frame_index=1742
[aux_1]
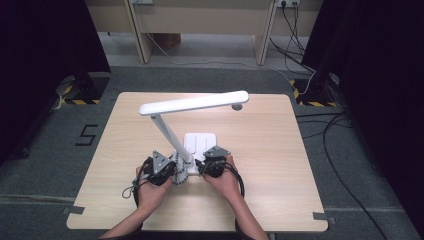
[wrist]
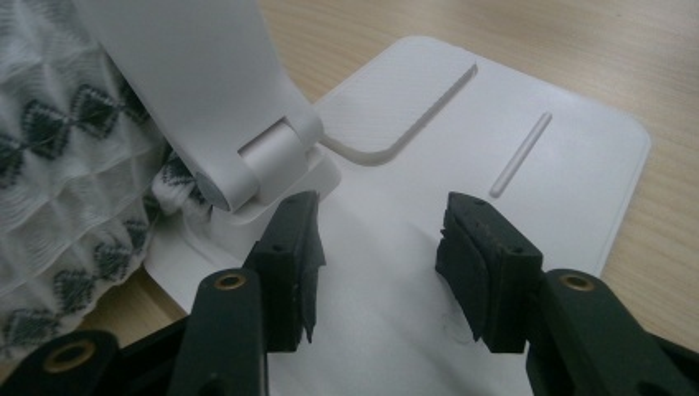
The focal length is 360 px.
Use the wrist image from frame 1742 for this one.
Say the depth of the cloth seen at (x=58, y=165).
3.2in
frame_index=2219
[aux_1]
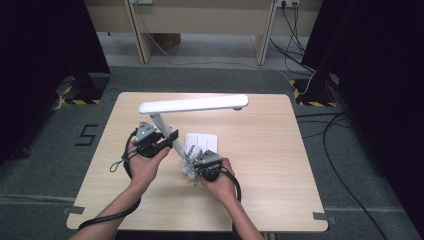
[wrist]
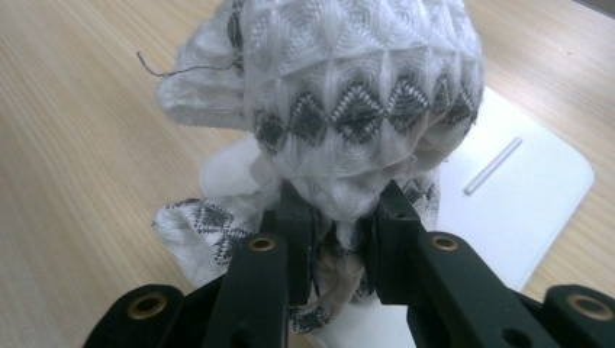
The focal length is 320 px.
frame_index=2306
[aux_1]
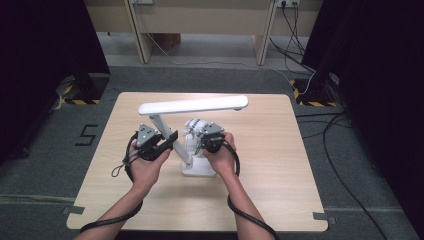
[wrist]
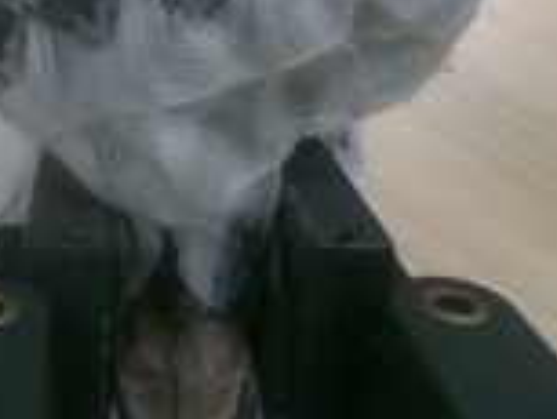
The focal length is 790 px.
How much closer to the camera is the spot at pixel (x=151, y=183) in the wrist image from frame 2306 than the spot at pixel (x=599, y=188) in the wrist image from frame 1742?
2.1in
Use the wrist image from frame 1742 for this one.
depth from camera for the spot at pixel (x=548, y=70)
7.8in
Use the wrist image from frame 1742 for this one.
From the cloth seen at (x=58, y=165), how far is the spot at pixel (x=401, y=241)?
3.6in
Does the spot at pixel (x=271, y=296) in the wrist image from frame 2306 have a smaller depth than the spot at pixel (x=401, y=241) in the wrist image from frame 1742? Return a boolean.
true
